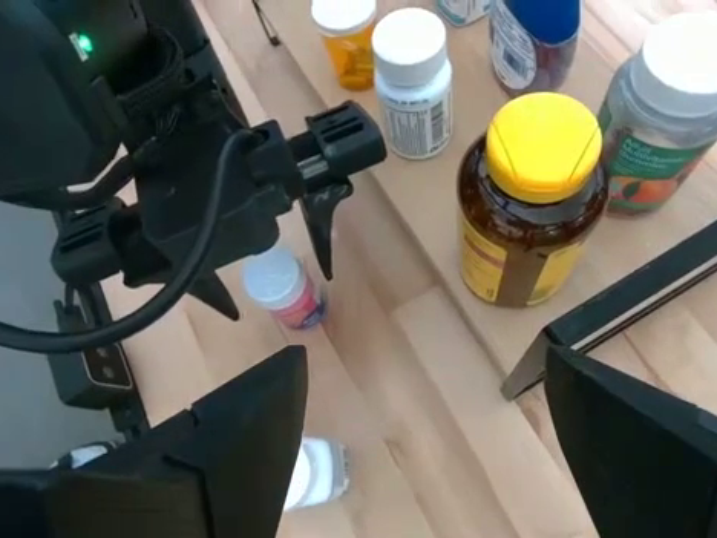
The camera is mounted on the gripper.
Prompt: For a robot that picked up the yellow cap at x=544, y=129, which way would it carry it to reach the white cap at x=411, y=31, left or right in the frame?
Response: left

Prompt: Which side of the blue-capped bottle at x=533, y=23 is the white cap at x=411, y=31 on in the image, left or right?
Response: left

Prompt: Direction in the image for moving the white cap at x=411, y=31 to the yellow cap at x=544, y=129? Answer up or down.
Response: down

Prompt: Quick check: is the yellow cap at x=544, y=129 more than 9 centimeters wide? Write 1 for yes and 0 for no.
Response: 0

